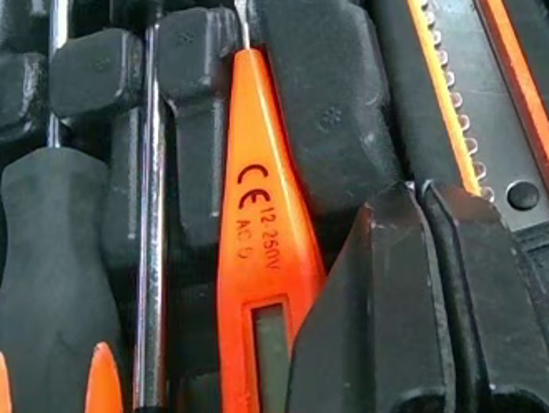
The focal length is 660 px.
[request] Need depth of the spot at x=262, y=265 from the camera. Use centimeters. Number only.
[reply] 10.6
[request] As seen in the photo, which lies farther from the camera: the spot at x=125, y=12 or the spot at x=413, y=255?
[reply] spot at x=125, y=12
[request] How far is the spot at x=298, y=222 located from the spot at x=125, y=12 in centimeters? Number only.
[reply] 6.3
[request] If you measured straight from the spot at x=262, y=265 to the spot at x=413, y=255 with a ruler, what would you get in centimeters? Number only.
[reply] 3.7
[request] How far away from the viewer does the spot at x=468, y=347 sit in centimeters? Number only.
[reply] 6.1
